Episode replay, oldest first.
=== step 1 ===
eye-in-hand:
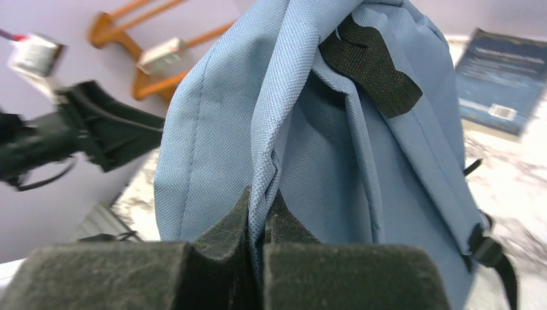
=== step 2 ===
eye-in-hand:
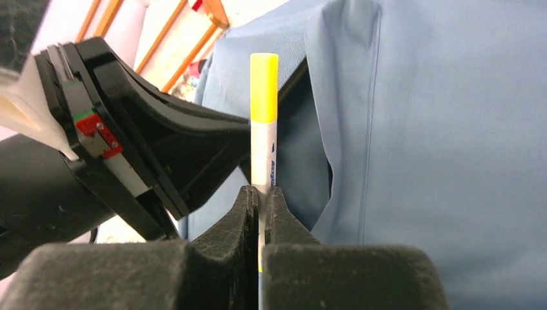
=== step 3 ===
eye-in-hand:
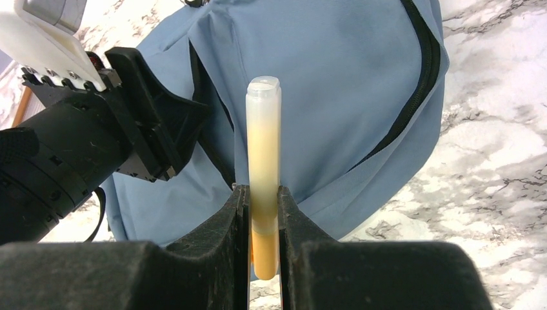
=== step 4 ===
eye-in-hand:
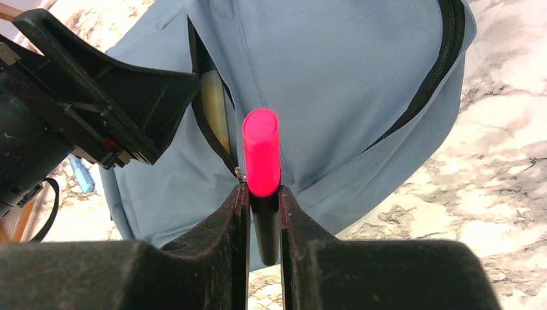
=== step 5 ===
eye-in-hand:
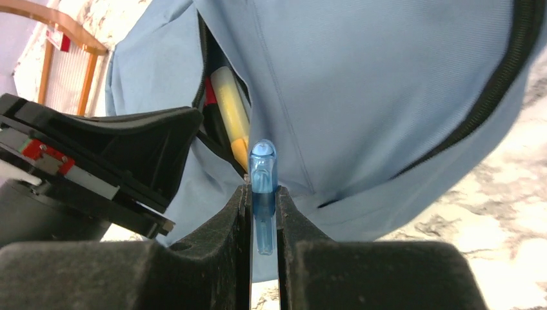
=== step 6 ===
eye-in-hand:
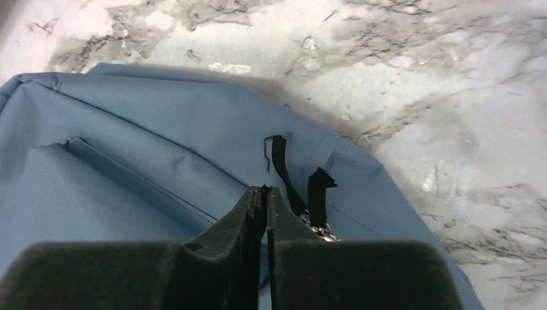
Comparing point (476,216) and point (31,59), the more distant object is point (31,59).
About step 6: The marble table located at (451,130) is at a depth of 173 mm.
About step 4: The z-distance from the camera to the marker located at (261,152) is 118 mm.
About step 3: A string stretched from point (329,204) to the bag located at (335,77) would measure 126 mm.
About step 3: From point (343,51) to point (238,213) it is 228 mm.
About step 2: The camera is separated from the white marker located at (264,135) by 130 mm.
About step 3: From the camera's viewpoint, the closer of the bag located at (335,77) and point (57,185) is point (57,185).
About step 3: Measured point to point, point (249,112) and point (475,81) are 257 mm apart.
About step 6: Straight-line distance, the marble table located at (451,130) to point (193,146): 170 mm.
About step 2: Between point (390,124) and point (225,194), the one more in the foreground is point (390,124).
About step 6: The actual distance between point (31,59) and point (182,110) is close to 167 mm.
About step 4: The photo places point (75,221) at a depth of 531 mm.
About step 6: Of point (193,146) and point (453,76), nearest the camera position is point (453,76).
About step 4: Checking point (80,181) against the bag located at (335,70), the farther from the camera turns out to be point (80,181).
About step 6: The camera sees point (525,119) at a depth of 161 mm.
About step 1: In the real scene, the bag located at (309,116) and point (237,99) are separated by 40 mm, point to point.
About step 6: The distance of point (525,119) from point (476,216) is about 66 mm.
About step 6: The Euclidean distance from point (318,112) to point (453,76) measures 83 mm.
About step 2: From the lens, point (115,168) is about 116 mm away.
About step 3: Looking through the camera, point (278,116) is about 119 mm away.
